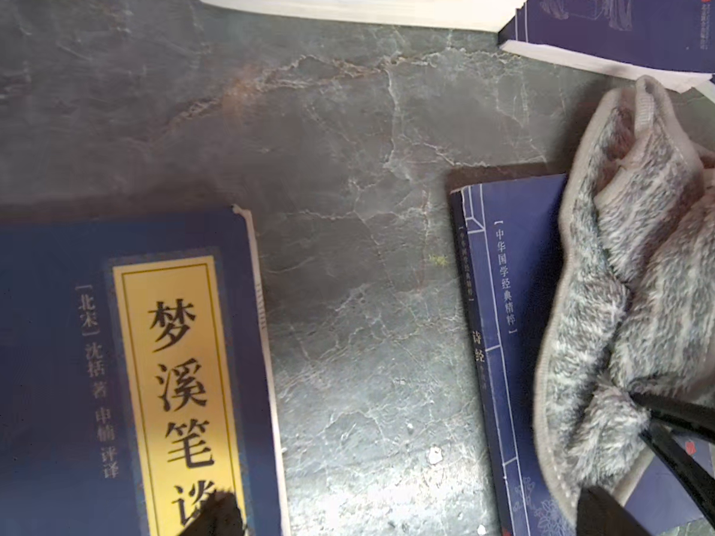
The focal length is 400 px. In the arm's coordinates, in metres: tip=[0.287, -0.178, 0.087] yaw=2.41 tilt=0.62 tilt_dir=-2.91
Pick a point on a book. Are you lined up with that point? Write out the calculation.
Book: at (499, 360)
Where the gripper would land if lowered vertically: (341, 417)
Error right in the picture ~ 0.070 m
Error up in the picture ~ 0.019 m
Picture right, in the arm's axes = (cos(yaw), sin(yaw)) = (cos(2.41), sin(2.41)) = (-0.744, 0.668)
Picture up, in the arm's axes = (-sin(yaw), cos(yaw)) = (-0.668, -0.744)
Move = error right * picture right + error up * picture up = 0.070 * (-0.744, 0.668) + 0.019 * (-0.668, -0.744) = (-0.065, 0.033) m
New position = tip + move = (0.287, -0.178) + (-0.065, 0.033) = (0.222, -0.145) m
Length of the move = sqrt((-0.065)**2 + 0.033**2) = 0.073 m
Lined up (within 0.02 m)? 0.073 >= 0.02, so no
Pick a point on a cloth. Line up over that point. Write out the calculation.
Cloth: at (643, 297)
Where the gripper would land if lowered vertically: (341, 417)
Error right in the picture ~ 0.143 m
Error up in the picture ~ 0.045 m
Picture right, in the arm's axes = (cos(yaw), sin(yaw)) = (cos(2.41), sin(2.41)) = (-0.744, 0.668)
Picture up, in the arm's axes = (-sin(yaw), cos(yaw)) = (-0.668, -0.744)
Move = error right * picture right + error up * picture up = 0.143 * (-0.744, 0.668) + 0.045 * (-0.668, -0.744) = (-0.136, 0.062) m
New position = tip + move = (0.287, -0.178) + (-0.136, 0.062) = (0.151, -0.116) m
Length of the move = sqrt((-0.136)**2 + 0.062**2) = 0.149 m
Lined up before moving (within 0.02 m)? 0.149 >= 0.02, so no
